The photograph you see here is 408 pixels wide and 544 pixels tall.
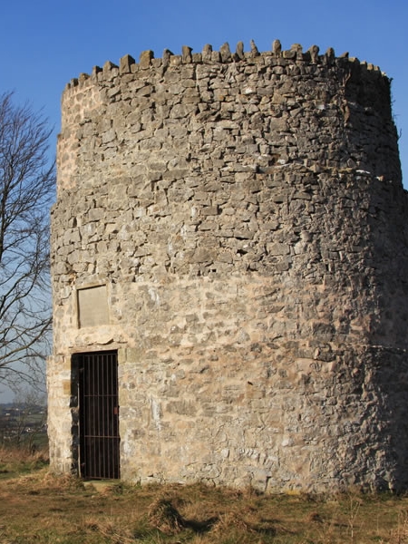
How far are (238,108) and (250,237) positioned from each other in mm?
1920

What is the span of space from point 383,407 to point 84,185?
18.1 feet

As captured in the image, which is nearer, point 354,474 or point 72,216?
point 354,474

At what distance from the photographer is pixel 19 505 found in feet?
29.1

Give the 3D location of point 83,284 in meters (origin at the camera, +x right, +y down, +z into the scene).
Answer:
(-1.82, 0.19, 10.43)

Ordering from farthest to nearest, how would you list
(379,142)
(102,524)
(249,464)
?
(379,142)
(249,464)
(102,524)

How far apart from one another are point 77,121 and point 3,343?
401 inches

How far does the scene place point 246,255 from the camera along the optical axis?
9492 millimetres

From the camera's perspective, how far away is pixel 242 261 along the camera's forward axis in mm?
9484

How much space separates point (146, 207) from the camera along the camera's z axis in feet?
32.9

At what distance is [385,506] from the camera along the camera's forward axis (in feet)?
28.3

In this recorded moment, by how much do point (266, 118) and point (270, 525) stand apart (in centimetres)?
554

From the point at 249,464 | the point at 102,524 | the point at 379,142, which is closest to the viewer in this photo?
the point at 102,524

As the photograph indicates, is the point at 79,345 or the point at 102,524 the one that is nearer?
the point at 102,524

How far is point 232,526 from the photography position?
702 cm

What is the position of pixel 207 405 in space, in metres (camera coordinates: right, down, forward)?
(0.04, 1.80, 9.24)

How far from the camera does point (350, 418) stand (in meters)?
9.17

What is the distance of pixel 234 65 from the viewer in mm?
10078

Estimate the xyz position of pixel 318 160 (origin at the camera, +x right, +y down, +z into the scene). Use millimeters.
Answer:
(1657, -1605, 9922)

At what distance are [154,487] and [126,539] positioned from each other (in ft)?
9.16

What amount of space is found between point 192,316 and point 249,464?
6.94ft

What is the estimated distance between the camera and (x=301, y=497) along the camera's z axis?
8742 millimetres

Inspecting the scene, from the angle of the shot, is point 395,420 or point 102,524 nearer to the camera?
point 102,524
